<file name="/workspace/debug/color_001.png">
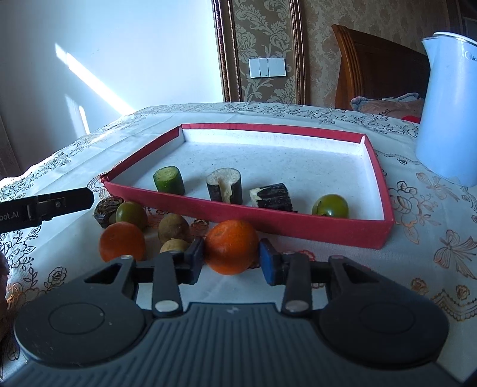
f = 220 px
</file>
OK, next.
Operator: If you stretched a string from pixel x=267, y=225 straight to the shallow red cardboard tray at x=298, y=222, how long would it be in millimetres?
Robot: A straight line from pixel x=267, y=225 to the shallow red cardboard tray at x=298, y=222 would be 28 mm long.
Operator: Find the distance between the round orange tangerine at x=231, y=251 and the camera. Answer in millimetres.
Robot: In camera coordinates, the round orange tangerine at x=231, y=251 has a depth of 128 mm.
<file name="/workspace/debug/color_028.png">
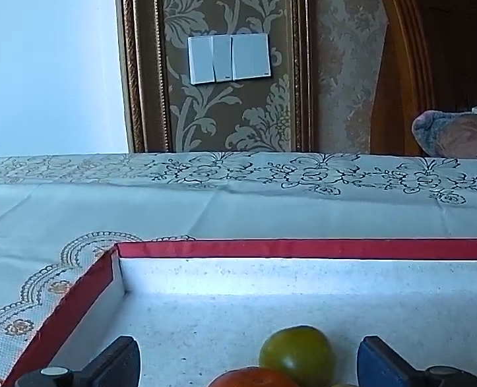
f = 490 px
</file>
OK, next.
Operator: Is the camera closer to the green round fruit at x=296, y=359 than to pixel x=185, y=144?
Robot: Yes.
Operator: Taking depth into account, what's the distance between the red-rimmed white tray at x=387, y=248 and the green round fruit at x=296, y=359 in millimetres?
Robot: Straight-line distance, the red-rimmed white tray at x=387, y=248 to the green round fruit at x=296, y=359: 109 mm.
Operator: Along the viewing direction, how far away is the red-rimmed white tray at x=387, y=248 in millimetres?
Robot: Seen from the camera, the red-rimmed white tray at x=387, y=248 lies at a depth of 283 mm.
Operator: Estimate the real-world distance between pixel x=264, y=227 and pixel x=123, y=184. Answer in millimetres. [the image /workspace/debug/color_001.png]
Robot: A straight line from pixel x=264, y=227 to pixel x=123, y=184 would be 207 mm long.
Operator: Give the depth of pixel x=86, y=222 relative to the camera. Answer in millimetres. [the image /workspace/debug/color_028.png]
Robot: Along the camera's viewing axis, pixel x=86, y=222 is 422 mm out.
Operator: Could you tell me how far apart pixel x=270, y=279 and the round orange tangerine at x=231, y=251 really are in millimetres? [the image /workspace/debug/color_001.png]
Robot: The actual distance between pixel x=270, y=279 and the round orange tangerine at x=231, y=251 is close to 37 mm.
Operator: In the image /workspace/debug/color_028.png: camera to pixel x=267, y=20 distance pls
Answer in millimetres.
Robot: The distance between the lens and pixel x=267, y=20 is 957 mm.
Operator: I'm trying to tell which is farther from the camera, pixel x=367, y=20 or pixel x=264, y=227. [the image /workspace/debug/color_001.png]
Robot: Between pixel x=367, y=20 and pixel x=264, y=227, the object deeper in the scene is pixel x=367, y=20.
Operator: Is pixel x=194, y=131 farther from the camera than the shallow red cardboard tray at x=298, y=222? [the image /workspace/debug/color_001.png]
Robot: Yes.
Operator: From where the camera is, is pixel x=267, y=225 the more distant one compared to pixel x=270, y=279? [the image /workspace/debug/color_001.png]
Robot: Yes.
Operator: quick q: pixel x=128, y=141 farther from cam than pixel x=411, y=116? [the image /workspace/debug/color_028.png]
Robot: No.
